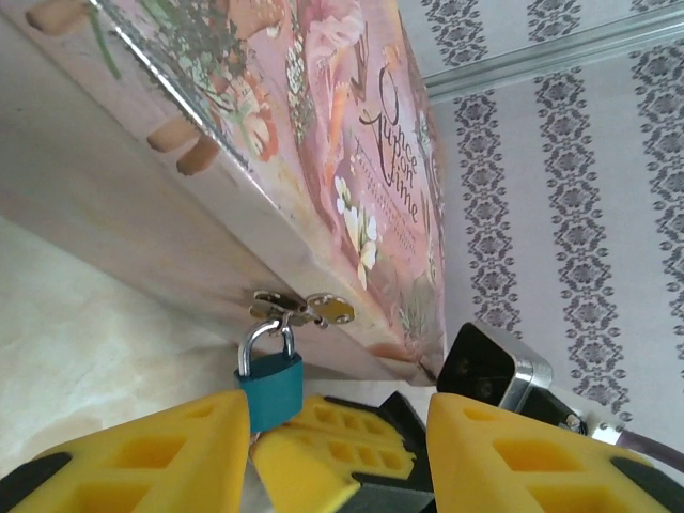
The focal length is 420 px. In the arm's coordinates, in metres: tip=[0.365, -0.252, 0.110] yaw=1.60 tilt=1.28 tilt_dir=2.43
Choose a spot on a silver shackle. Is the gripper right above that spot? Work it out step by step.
Silver shackle: at (274, 325)
Going straight down, the gripper lands at: (64, 407)
Gap right in the image ≈ 0.032 m
Gap up in the image ≈ 0.028 m
Image right, in the arm's axes = (cos(yaw), sin(yaw)) = (cos(1.60), sin(1.60)) = (-0.029, 1.000)
Image up, in the arm's axes = (-sin(yaw), cos(yaw)) = (-1.000, -0.029)
Move = gap right × image right + gap up × image up = 0.032 × (-0.029, 1.000) + 0.028 × (-1.000, -0.029) = (-0.029, 0.031) m
Target = tip + move = (0.365, -0.252) + (-0.029, 0.031) = (0.336, -0.221) m
Distance to move = √((-0.029)² + 0.031²) = 0.042 m
Lined up (within 0.02 m)? 0.042 ≥ 0.02, so no
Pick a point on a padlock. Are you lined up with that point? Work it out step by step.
Padlock: at (271, 379)
Going straight down, the gripper lands at: (64, 407)
Gap right in the image ≈ 0.036 m
Gap up in the image ≈ 0.010 m
Image right, in the arm's axes = (cos(yaw), sin(yaw)) = (cos(1.60), sin(1.60)) = (-0.029, 1.000)
Image up, in the arm's axes = (-sin(yaw), cos(yaw)) = (-1.000, -0.029)
Move = gap right × image right + gap up × image up = 0.036 × (-0.029, 1.000) + 0.010 × (-1.000, -0.029) = (-0.011, 0.036) m
Target = tip + move = (0.365, -0.252) + (-0.011, 0.036) = (0.354, -0.216) m
Distance to move = √((-0.011)² + 0.036²) = 0.038 m
Lined up (within 0.02 m)? 0.038 ≥ 0.02, so no
